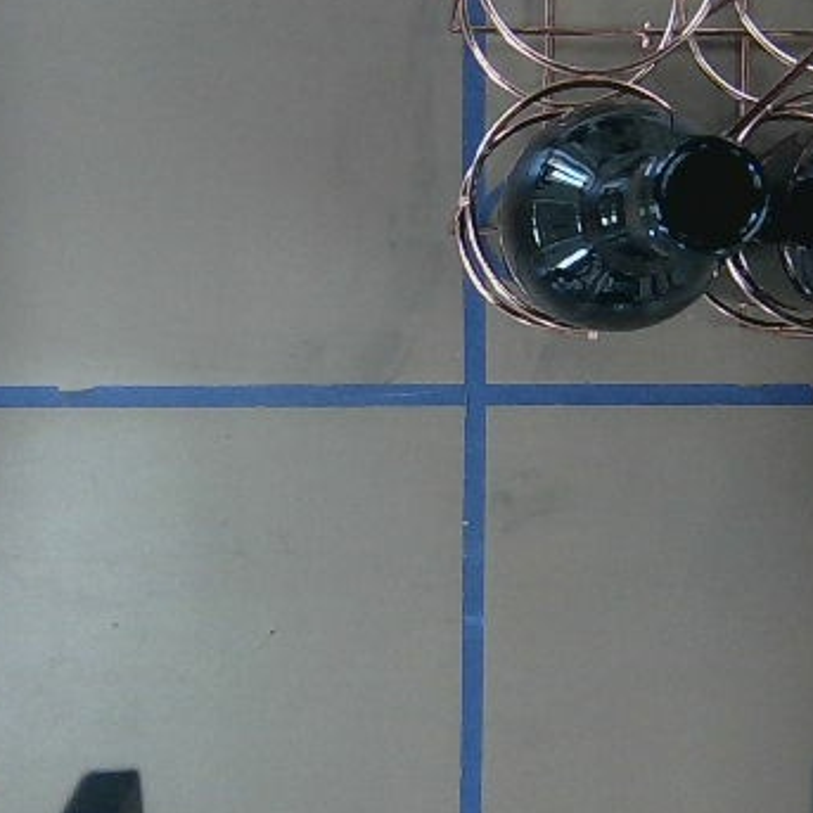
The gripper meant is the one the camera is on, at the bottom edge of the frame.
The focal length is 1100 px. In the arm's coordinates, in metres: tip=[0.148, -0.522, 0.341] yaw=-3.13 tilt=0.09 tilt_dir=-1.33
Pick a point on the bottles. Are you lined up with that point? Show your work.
Bottles: at (610, 231)
Spot straight below the gripper: (435, 510)
Offset right in the image ≈ 0.046 m
Offset up in the image ≈ 0.099 m
Image right, in the arm's axes = (cos(yaw), sin(yaw)) = (cos(-3.13), sin(-3.13)) = (-1.000, -0.012)
Image up, in the arm's axes = (-sin(yaw), cos(yaw)) = (0.012, -1.000)
Move = offset right × image right + offset up × image up = 0.046 × (-1.000, -0.012) + 0.099 × (0.012, -1.000) = (-0.045, -0.100) m
Target = tip + move = (0.148, -0.522) + (-0.045, -0.100) = (0.103, -0.622) m
Length of the move = √((-0.045)² + (-0.100)²) = 0.110 m
Lined up (within 0.02 m)? 0.110 ≥ 0.02, so no
